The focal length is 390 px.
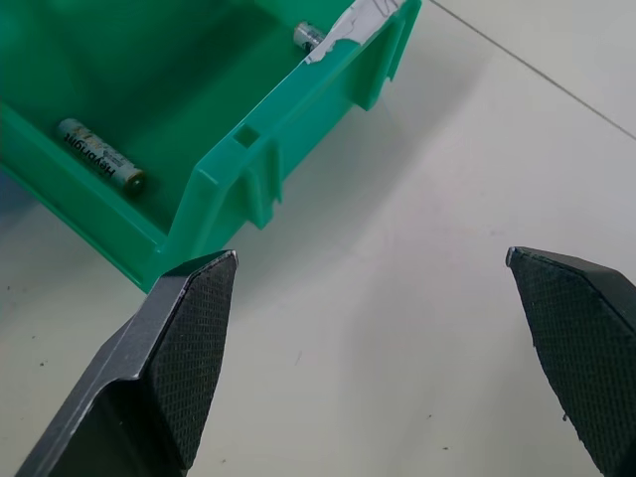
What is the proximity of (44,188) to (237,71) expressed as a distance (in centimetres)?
12.4

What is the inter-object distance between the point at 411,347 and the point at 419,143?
0.113 meters

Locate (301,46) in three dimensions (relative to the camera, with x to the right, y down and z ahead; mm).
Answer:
(-7, -112, 228)

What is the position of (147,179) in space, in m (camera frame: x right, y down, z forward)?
(-0.083, -0.030, 0.197)

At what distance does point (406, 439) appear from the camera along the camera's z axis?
0.523 ft

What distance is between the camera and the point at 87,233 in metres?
0.154

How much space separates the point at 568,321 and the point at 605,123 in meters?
0.224

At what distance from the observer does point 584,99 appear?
0.801ft

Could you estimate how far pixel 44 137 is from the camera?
6.02 inches

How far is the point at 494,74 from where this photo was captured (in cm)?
24.5

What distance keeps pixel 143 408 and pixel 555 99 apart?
0.279 metres

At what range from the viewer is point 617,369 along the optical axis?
0.065 meters

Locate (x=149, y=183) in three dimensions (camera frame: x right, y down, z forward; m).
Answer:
(-0.082, -0.028, 0.197)

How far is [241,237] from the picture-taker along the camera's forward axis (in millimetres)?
189

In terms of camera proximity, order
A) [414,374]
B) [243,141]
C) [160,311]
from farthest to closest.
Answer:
[414,374], [243,141], [160,311]

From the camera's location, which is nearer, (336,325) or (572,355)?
(572,355)

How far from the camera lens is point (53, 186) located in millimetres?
156

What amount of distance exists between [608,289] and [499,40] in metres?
0.242

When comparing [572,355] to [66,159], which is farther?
[66,159]

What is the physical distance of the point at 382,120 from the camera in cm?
22.3

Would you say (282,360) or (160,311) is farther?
(282,360)

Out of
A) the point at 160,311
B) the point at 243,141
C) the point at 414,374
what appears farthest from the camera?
the point at 414,374

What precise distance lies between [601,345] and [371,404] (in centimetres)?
11.3
